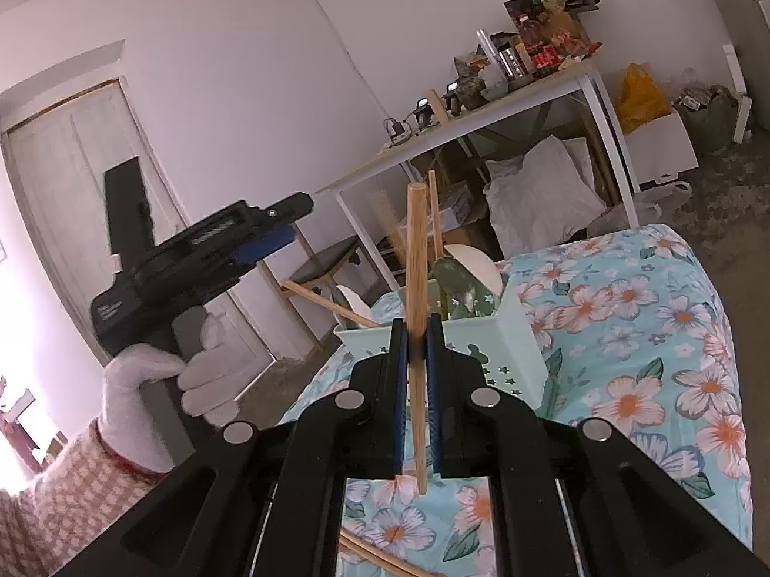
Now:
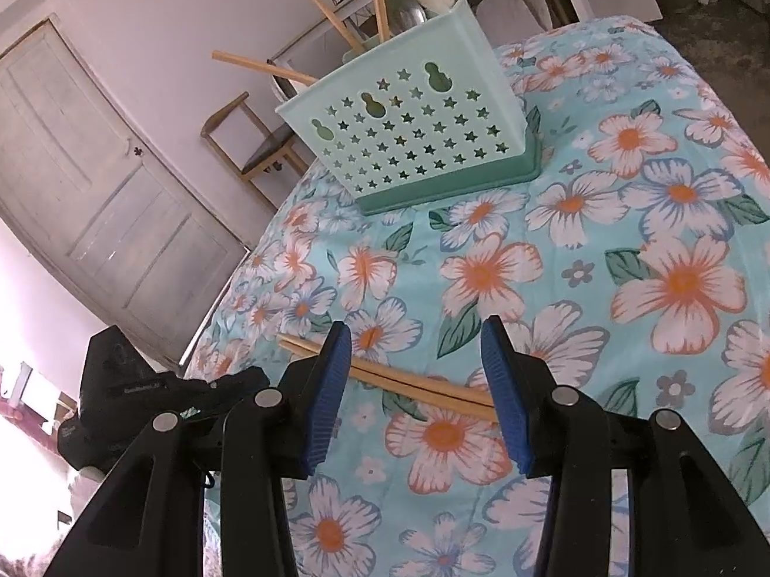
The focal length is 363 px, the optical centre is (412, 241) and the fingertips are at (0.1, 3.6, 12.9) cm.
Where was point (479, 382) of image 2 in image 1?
out of view
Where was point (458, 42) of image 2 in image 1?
[498, 335]
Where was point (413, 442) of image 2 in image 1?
out of view
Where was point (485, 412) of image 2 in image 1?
out of view
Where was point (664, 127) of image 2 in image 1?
[659, 396]
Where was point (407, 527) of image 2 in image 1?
out of view
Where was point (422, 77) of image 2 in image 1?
[465, 351]
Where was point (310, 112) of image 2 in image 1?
[365, 344]
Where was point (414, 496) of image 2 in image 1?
out of view
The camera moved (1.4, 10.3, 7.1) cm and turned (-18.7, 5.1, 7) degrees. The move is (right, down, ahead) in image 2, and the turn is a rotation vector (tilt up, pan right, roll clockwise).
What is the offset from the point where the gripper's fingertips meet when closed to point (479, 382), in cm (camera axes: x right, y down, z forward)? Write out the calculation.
In image 1: out of view, so can't triangulate
Depth by eye ≈ 17.6 cm
Right of the camera ≈ 3.5 cm
Down from the camera ≈ 7.3 cm
Offset = (right, down, depth) - fingertips = (3.5, 7.3, 17.6) - (0.1, 3.6, 12.9) = (3.4, 3.7, 4.7) cm
Between the fingers? no
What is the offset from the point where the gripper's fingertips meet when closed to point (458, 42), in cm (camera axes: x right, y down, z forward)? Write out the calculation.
In image 1: (498, 335)
Lens distortion: too large to triangulate
Depth by eye ≈ 20.4 cm
Right of the camera ≈ 2.9 cm
Down from the camera ≈ -12.7 cm
Offset = (right, down, depth) - fingertips = (2.9, -12.7, 20.4) - (0.1, 3.6, 12.9) = (2.8, -16.3, 7.5) cm
Between the fingers? no
